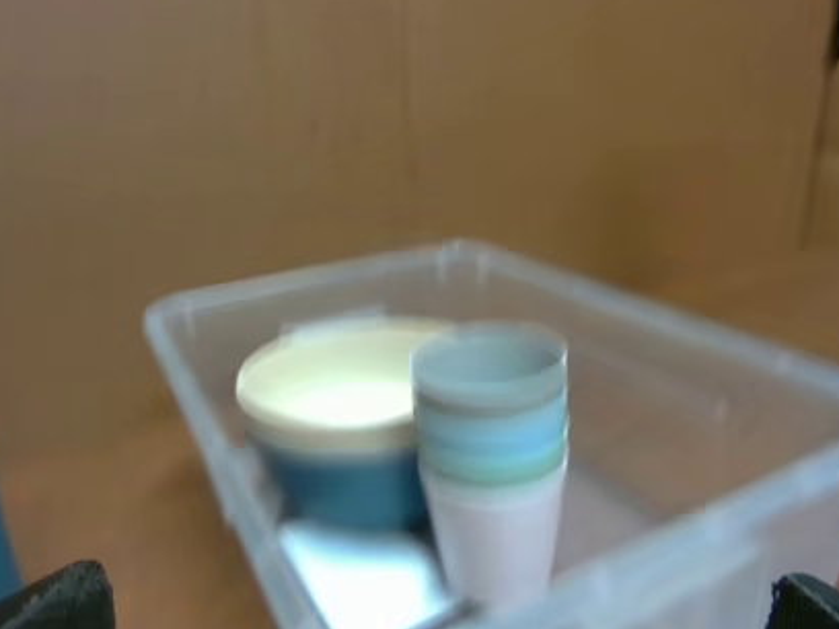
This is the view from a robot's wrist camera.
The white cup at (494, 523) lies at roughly 32.3 cm from the camera.
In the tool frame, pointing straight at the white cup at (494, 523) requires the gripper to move down.
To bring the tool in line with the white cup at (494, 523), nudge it right.
